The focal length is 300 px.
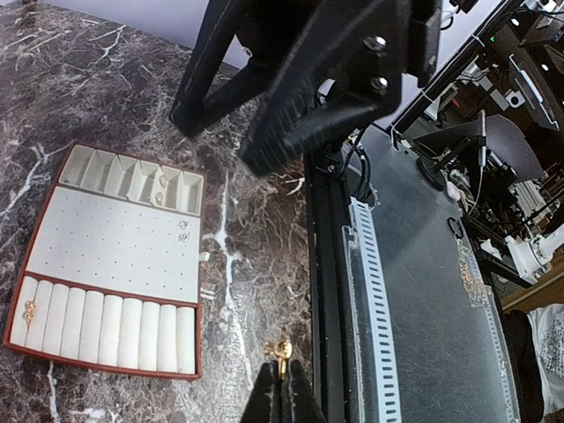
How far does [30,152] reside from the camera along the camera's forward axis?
0.825 feet

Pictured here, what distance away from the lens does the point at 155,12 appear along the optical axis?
50.3 cm

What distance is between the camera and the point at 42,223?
0.205 metres

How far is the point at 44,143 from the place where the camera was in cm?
26.7

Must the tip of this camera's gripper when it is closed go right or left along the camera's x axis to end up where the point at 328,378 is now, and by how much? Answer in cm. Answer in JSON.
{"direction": "right", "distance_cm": 5.3}

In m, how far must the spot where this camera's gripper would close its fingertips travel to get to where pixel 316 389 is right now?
0.216

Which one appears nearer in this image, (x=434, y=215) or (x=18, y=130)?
(x=18, y=130)

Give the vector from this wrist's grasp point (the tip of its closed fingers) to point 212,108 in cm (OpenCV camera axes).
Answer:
(-2.8, -9.7, 2.5)

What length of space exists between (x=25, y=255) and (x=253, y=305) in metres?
0.223

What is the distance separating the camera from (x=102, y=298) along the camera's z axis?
202 mm

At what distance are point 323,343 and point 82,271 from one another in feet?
0.815

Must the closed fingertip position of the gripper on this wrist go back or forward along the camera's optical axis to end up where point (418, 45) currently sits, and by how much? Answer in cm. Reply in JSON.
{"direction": "forward", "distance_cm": 2.0}

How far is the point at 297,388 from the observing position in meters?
0.073

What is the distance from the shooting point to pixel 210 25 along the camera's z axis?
0.108 metres

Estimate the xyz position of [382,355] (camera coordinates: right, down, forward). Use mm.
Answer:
(132, 173, 324)

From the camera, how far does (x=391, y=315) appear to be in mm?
372

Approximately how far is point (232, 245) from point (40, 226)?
0.193 meters

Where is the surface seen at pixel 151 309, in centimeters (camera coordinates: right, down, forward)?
(-9.7, 7.6, 21.7)

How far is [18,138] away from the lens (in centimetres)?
24.9

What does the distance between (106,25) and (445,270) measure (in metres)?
0.820

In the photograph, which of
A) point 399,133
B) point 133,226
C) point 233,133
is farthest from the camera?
point 399,133

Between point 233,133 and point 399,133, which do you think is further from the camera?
point 399,133

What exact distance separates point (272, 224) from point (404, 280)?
22.9 centimetres

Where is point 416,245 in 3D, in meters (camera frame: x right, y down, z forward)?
(0.256, 0.059, 0.504)

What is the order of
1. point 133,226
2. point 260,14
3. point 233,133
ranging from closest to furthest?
point 260,14 < point 133,226 < point 233,133

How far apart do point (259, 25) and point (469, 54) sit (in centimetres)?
69.2

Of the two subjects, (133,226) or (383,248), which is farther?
(383,248)
